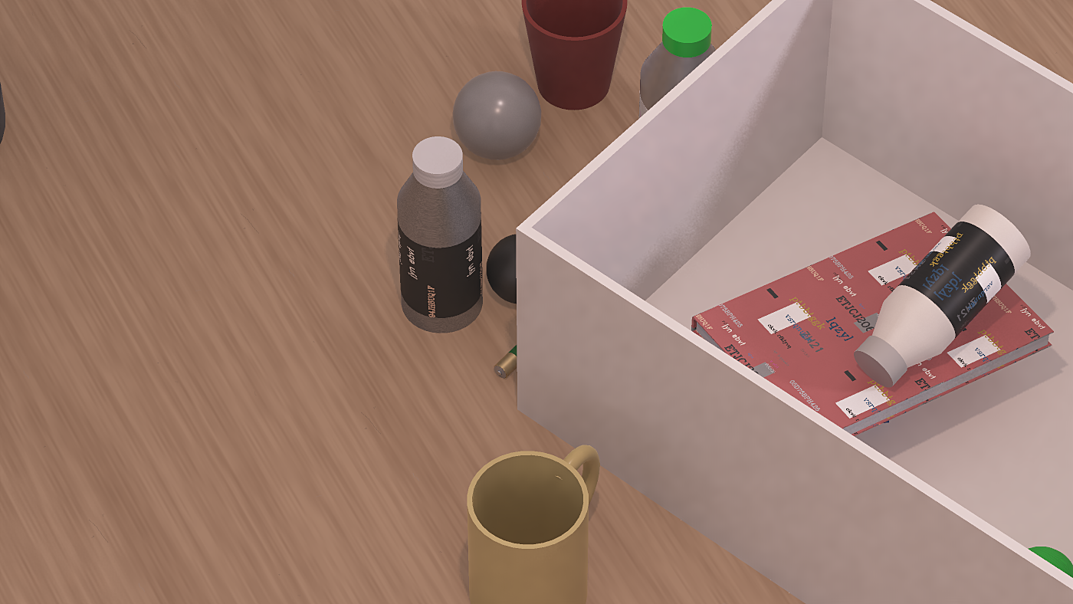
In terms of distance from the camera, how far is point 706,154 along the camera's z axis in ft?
7.934

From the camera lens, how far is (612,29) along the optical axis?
8.226 ft

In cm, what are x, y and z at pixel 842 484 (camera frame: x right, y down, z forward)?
(17.1, 10.2, 220.8)

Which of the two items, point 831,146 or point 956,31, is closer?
point 956,31

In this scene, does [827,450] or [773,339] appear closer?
[827,450]

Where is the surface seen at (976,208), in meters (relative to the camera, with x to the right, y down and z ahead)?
(0.261, -0.056, 2.346)

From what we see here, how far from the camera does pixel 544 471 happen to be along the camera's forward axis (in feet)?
7.490

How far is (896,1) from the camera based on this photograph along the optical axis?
2406 mm

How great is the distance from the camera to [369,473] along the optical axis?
2379 mm

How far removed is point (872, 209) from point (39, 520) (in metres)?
0.563

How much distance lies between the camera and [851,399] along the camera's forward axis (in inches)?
91.51

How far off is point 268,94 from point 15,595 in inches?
16.50

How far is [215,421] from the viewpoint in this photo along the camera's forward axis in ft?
7.886

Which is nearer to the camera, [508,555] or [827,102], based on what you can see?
[508,555]

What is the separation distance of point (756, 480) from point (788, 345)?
0.385 feet

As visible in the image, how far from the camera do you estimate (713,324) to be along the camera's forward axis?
7.765 feet

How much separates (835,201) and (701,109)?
0.169 meters
